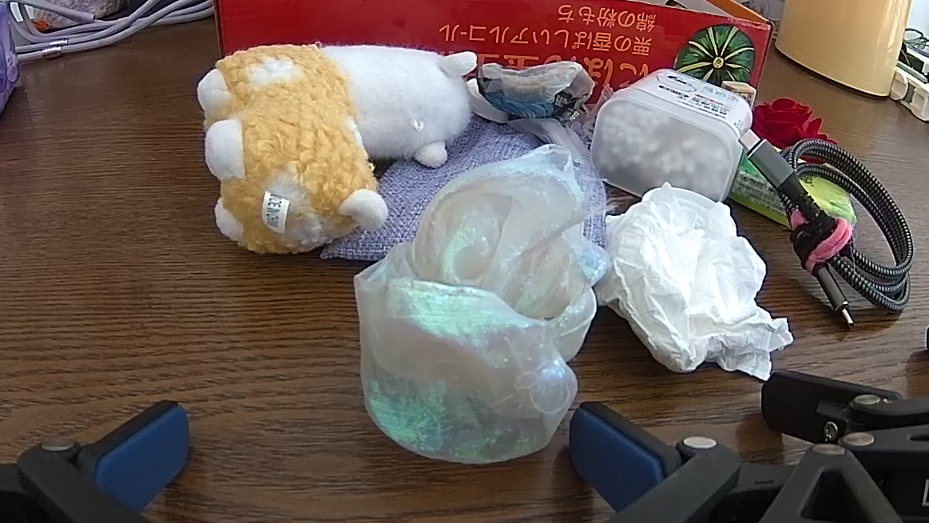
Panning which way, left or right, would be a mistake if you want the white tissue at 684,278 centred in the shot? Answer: left
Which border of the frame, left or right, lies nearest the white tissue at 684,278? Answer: right
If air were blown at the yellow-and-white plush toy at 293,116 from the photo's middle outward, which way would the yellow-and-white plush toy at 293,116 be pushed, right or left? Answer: left
